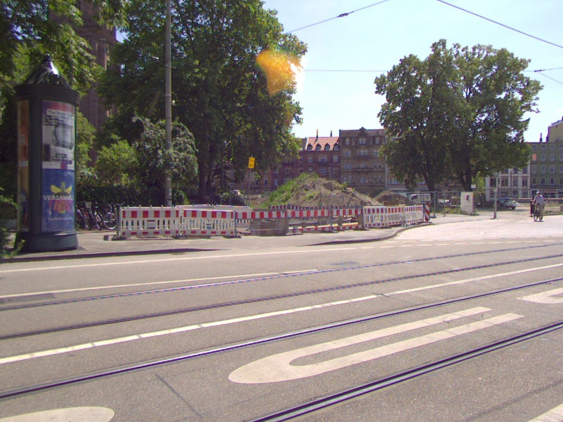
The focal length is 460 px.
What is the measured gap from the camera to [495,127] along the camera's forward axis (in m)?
56.5

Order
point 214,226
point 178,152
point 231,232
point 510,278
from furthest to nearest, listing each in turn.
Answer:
point 178,152
point 214,226
point 231,232
point 510,278

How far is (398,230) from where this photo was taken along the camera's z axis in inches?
808

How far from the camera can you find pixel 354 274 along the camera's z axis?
8487 mm

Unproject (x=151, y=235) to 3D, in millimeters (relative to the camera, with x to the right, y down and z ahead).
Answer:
(-5255, 937, 18429)

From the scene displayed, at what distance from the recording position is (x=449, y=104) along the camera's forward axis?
52952 millimetres

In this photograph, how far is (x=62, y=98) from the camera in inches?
490

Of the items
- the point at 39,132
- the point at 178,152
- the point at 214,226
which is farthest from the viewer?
the point at 178,152

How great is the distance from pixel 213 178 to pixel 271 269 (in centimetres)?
3435

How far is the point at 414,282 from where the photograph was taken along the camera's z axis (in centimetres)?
778

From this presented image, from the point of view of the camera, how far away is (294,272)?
339 inches

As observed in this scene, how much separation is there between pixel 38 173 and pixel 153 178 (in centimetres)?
1168

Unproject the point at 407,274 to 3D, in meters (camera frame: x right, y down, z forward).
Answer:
(2.35, 1.13, 8.71)

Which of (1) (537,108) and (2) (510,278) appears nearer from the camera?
(2) (510,278)

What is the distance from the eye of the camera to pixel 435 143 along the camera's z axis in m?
61.9

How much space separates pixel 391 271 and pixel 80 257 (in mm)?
7620

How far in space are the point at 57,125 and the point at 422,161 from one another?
52.5 metres

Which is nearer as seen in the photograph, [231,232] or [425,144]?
[231,232]

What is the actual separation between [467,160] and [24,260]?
6397 cm

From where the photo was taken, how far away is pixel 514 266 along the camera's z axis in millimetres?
9583

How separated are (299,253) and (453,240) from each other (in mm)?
6376

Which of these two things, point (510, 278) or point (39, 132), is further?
point (39, 132)

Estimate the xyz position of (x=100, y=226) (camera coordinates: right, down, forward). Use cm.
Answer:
(-794, 65, 2004)
